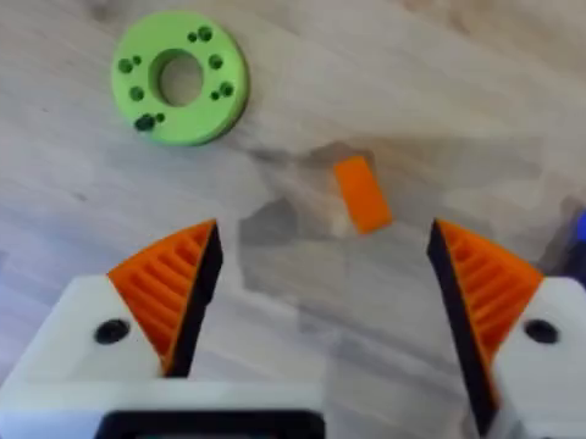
The z-distance from the camera to the surface at <14, 348> is 13.8in.
The straight-line distance between the surface at <569, 110> and the surface at <374, 133> is 5.6in.
In this image, the depth of the surface at <432, 162> is roughly 12.7in.
The z-distance from the camera to the surface at <374, 133> is 12.7in.
The camera is separated from the surface at <471, 43> by 12.2in.
In the real scene, the surface at <513, 173> and the surface at <471, 43> are separated by 3.9in, point to point.
